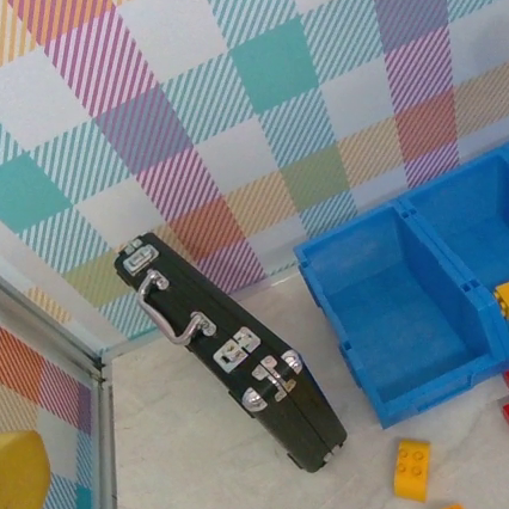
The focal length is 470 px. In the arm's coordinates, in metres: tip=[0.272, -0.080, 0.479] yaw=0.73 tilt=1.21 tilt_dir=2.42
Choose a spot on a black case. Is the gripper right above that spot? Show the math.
Black case: pixel (231, 354)
Spot straight below the gripper: below the image
Gap right in the image ≈ -0.120 m
Gap up in the image ≈ 0.193 m
Image right, in the arm's axes = (cos(yaw), sin(yaw)) = (cos(0.73), sin(0.73)) = (0.745, 0.667)
Image up, in the arm's axes = (-sin(yaw), cos(yaw)) = (-0.667, 0.745)
Move = gap right * image right + gap up * image up = -0.120 * (0.745, 0.667) + 0.193 * (-0.667, 0.745) = (-0.218, 0.064) m
New position = tip + move = (0.272, -0.080) + (-0.218, 0.064) = (0.054, -0.016) m
Length of the move = sqrt((-0.218)^2 + 0.064^2) = 0.227 m
Lined up (within 0.02 m)? 0.227 >= 0.02, so no
